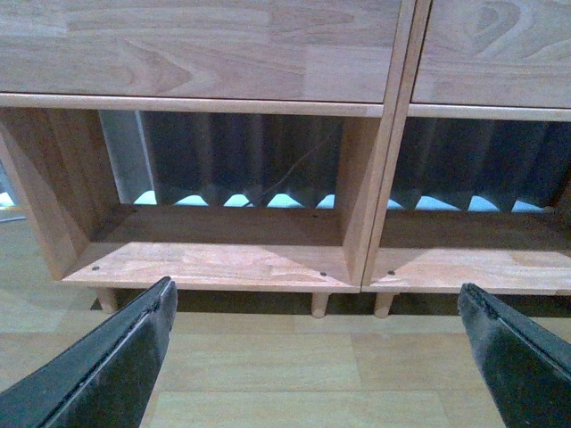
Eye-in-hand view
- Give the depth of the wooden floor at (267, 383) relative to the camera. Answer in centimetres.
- 67.3 centimetres
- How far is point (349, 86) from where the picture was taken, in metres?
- 0.485 metres
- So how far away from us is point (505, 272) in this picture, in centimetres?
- 75.6 centimetres
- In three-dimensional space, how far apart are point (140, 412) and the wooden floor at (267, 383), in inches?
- 25.5 inches
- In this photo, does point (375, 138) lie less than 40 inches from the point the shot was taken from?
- yes
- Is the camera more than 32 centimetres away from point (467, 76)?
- yes
